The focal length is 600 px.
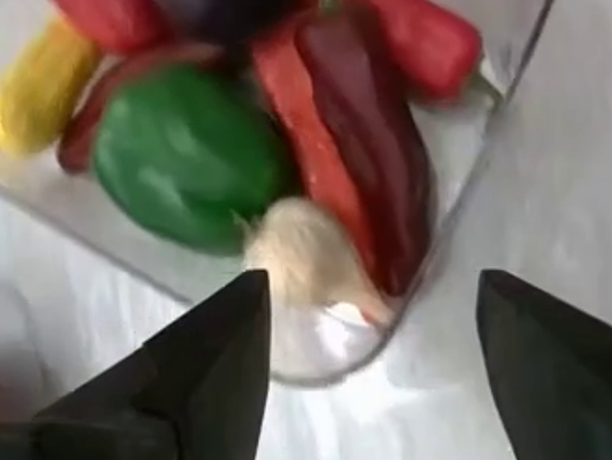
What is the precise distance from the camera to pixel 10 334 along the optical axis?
343 millimetres

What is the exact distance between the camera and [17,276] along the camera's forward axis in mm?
347

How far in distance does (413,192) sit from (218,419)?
0.18 metres

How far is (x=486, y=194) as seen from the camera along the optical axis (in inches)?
10.83

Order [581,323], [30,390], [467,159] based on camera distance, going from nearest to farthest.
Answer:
[581,323] → [467,159] → [30,390]

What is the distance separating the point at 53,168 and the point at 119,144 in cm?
12.5

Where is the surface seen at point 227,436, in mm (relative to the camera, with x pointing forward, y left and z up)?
(78, 10, -26)

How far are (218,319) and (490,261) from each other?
0.686 feet

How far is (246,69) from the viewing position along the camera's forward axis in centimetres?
25.8

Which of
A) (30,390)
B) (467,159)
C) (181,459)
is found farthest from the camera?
(30,390)

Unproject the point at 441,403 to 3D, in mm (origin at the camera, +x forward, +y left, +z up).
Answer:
(272, -61, -77)

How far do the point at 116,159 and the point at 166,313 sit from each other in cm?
10.1

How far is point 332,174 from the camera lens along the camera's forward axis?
238mm

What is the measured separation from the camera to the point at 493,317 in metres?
0.10

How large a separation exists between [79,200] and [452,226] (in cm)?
20.6

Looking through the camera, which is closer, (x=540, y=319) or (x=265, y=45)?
(x=540, y=319)

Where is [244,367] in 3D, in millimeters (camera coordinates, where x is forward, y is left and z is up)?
(85, 8, -19)

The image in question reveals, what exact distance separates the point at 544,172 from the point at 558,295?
0.06m

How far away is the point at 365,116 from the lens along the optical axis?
0.778 ft

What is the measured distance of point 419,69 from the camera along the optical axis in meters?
0.25

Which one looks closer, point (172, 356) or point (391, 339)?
point (172, 356)

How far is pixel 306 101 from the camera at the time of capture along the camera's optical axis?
238mm

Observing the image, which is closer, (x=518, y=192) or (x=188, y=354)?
(x=188, y=354)
